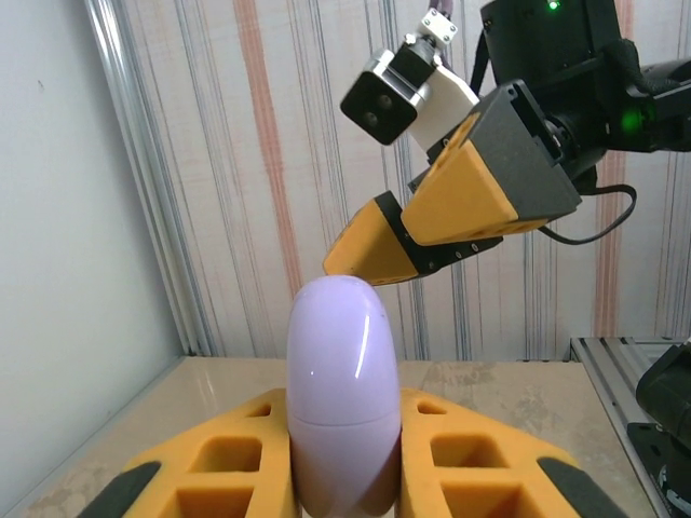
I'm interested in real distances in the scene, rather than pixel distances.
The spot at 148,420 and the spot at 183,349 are 31.5 centimetres apart.
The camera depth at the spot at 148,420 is 66.4 centimetres.
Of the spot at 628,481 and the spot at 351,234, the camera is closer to the spot at 351,234.
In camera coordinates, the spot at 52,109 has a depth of 69.0 centimetres.
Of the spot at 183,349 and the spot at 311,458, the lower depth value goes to the spot at 311,458.
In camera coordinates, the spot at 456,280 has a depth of 72.8 centimetres.
